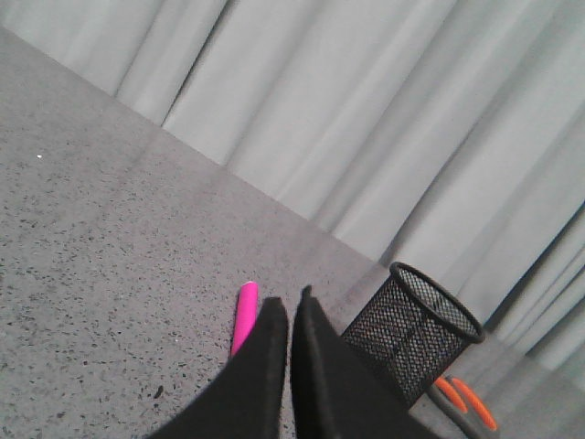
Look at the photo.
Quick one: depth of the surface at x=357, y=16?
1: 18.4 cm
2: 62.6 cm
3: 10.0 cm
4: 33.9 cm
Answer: 2
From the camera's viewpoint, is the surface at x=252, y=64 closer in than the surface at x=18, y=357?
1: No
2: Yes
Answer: 1
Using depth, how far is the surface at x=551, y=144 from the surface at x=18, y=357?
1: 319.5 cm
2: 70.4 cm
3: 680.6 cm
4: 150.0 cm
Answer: 2
